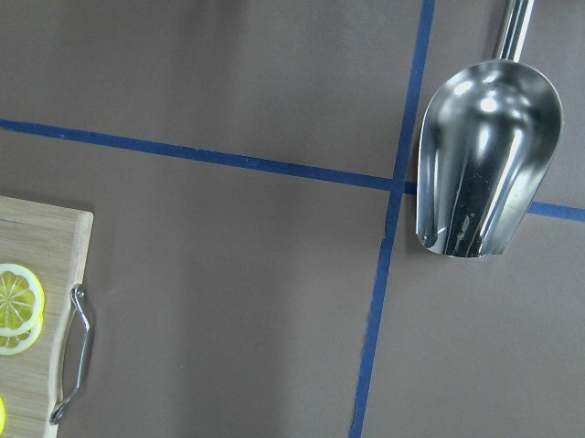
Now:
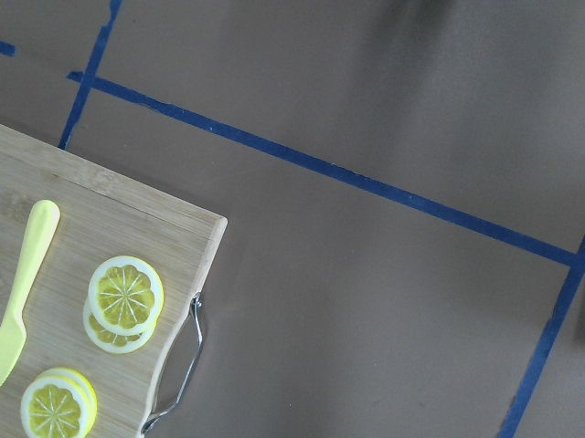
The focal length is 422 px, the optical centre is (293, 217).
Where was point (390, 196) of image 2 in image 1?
[230, 163]
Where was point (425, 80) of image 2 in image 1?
[238, 57]
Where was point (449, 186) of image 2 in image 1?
[277, 144]
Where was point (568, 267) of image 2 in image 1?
[388, 192]
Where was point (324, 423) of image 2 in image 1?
[214, 376]
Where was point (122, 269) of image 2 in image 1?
[1, 276]
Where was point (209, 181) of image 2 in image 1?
[70, 182]
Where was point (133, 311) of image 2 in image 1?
[18, 312]
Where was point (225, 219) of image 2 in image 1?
[88, 213]
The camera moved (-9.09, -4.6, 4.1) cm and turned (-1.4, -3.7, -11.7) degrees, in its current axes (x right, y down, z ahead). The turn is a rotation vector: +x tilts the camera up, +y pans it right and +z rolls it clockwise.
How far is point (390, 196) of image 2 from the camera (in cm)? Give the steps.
Match in image 1: (230, 163)
Lens distortion: small
With the camera's turn undone = (230, 163) rotated by (1.4, 3.7, 11.7) degrees = (270, 144)
Parallax in x = 270 - 390 = -120 px
Pixels from centre = 270 - 293 = -23 px
Depth = (focal length * move right - pixels from centre * move ahead) / parallax = (422 * (-9.09) - (-23) * 4.1) / (-120) = (-3835.98 - (-94.3)) / (-120) = -3741.68 / (-120) = 31.2 cm
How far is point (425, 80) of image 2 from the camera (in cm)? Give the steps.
Match in image 1: (238, 57)
Lens distortion: small
With the camera's turn undone = (238, 57) rotated by (1.4, 3.7, 11.7) degrees = (300, 41)
Parallax in x = 300 - 425 = -125 px
Pixels from centre = 300 - 293 = 7 px
Depth = (focal length * move right - pixels from centre * move ahead) / parallax = (422 * (-9.09) - 7 * 4.1) / (-125) = (-3835.98 - 28.7) / (-125) = -3864.68 / (-125) = 30.9 cm
